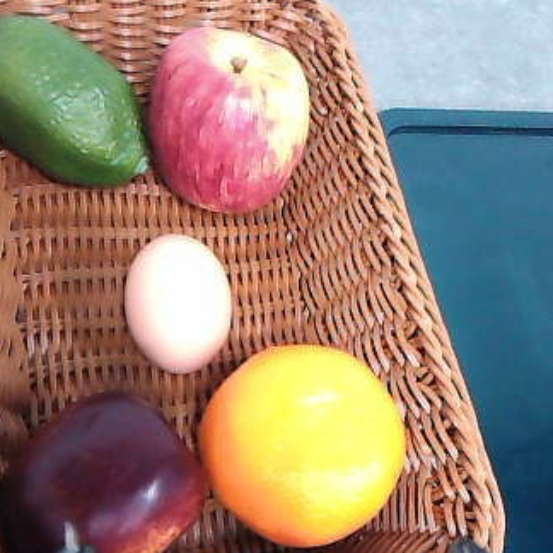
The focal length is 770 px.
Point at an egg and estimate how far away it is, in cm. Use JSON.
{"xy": [176, 282], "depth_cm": 30.7}
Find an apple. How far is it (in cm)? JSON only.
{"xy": [229, 108], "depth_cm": 31.4}
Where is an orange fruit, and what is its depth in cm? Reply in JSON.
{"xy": [301, 436], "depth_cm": 26.9}
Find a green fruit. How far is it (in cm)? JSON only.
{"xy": [58, 106], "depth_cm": 31.7}
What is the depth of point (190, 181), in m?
0.339
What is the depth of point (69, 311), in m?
0.333
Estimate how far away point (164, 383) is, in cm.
33.3
